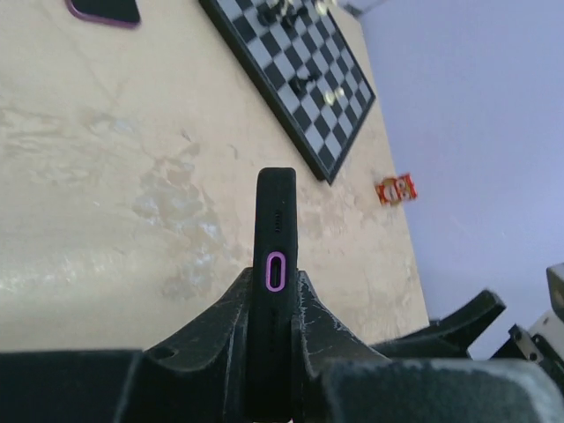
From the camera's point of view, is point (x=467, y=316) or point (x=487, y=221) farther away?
The farther one is point (x=487, y=221).
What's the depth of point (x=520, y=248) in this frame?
That's 69cm.
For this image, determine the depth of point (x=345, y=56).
Roughly 72cm.
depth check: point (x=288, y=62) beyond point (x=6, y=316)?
yes
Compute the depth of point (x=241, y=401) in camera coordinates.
It's roughly 9cm from the lens.
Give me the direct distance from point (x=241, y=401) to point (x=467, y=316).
About 25cm, straight-line.
